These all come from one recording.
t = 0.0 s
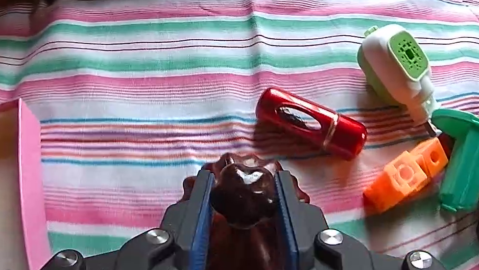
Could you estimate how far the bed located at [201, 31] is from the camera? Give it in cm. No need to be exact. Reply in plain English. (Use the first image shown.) Roughly 25 cm.
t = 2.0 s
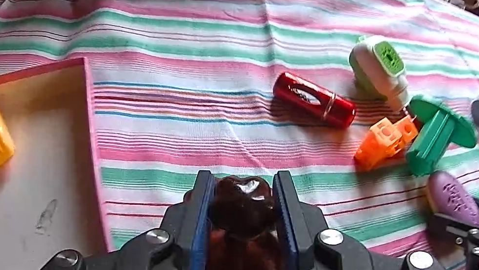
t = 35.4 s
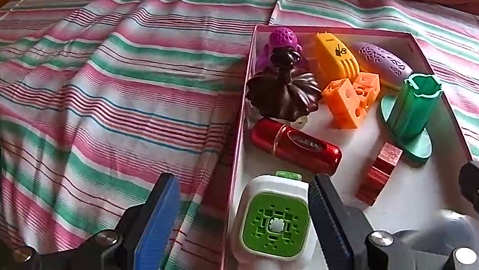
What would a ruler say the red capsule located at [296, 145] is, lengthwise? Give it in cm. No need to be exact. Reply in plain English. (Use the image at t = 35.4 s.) It comes to about 7 cm.
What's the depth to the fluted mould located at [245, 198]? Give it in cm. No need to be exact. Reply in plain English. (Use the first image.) Its depth is about 10 cm.
